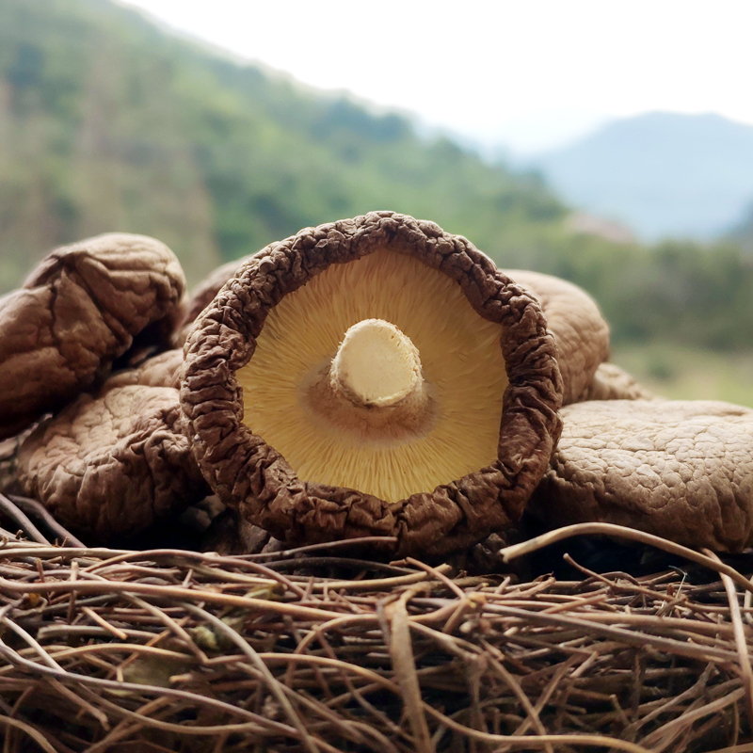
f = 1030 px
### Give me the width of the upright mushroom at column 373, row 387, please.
0.050 m

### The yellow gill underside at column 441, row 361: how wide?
0.037 m

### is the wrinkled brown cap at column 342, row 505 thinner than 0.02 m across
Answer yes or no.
no

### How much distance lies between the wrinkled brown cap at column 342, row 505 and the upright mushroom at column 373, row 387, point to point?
0.016 m

